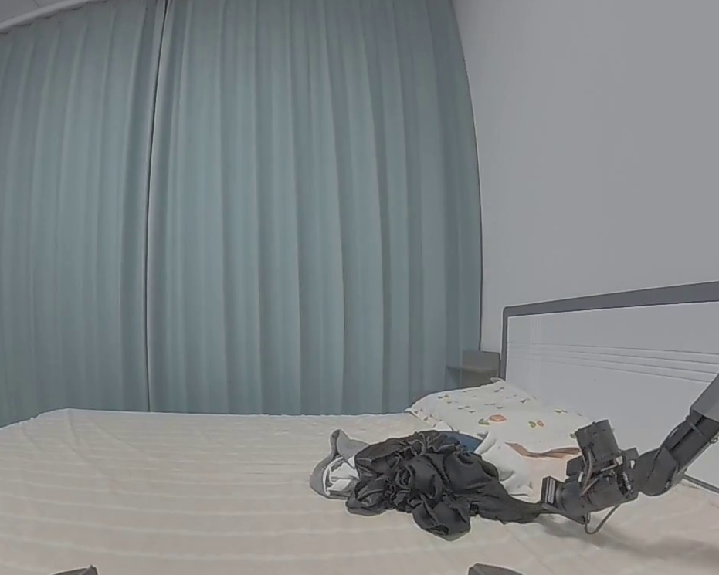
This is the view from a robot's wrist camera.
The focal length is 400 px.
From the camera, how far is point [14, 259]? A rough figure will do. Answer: Around 1.8 metres.
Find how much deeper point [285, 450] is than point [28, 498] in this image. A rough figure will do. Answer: Around 0.5 metres.
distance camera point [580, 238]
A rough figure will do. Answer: Around 1.3 metres.
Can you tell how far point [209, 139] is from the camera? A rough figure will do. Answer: Around 2.0 metres.
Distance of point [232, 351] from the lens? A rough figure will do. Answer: Around 1.9 metres.
